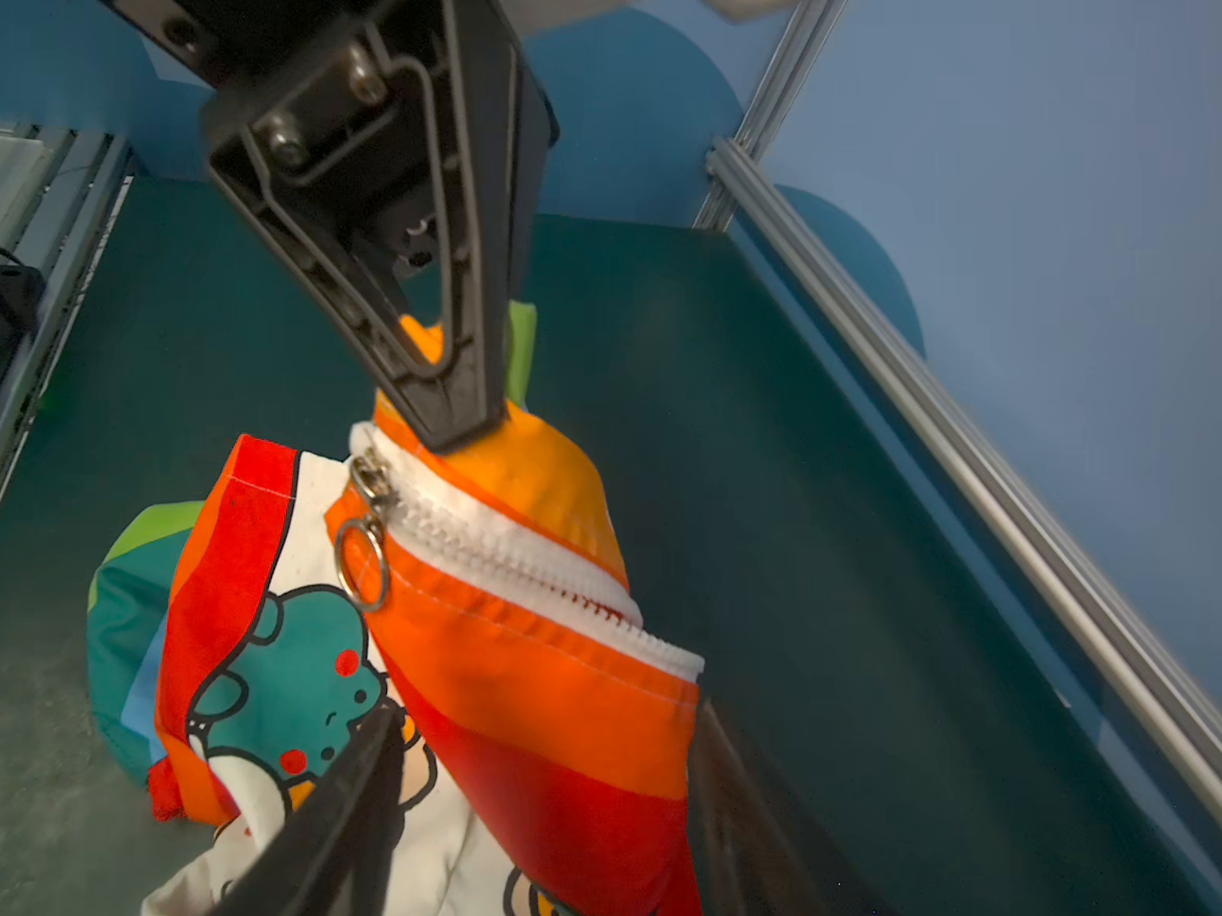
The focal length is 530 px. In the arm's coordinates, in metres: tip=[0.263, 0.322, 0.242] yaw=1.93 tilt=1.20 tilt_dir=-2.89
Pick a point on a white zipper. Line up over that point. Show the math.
White zipper: pixel (499, 560)
Where the gripper would land: (430, 835)
Error right in the picture ≈ -0.011 m (measured in the arm's xy plane; from this camera angle, the point appears right of the landing spot)
Error up in the picture ≈ 0.023 m
Picture right, in the arm's axes = (cos(yaw), sin(yaw)) = (cos(1.93), sin(1.93)) = (-0.352, 0.936)
Picture up, in the arm's axes = (-sin(yaw), cos(yaw)) = (-0.936, -0.352)
Move = error right × picture right + error up × picture up = -0.011 × (-0.352, 0.936) + 0.023 × (-0.936, -0.352) = (-0.018, -0.018) m
New position = tip + move = (0.263, 0.322) + (-0.018, -0.018) = (0.245, 0.304) m
Length of the move = √((-0.018)² + (-0.018)²) = 0.025 m
Lined up before moving (within 0.02 m)? 0.025 ≥ 0.02, so no
